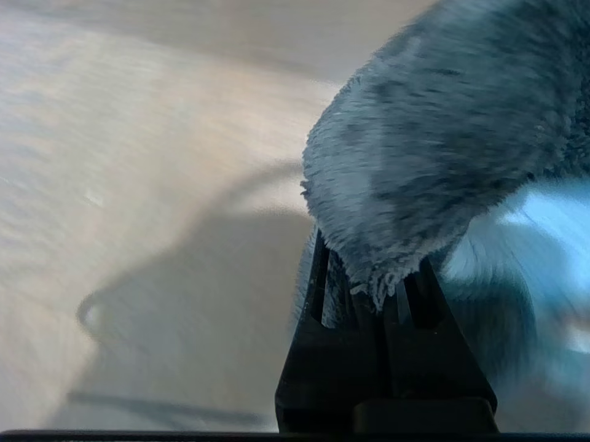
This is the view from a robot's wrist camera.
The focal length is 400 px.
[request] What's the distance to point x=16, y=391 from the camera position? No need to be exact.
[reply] 261 millimeters
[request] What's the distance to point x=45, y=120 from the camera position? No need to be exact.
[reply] 212 millimeters
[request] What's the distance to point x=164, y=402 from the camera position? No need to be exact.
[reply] 226 millimeters
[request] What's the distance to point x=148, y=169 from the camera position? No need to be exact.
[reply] 199 millimeters
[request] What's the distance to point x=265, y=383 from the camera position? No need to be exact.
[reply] 202 millimeters
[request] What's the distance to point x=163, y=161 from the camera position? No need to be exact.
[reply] 195 millimeters
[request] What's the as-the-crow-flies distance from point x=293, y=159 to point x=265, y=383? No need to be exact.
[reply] 113 millimeters
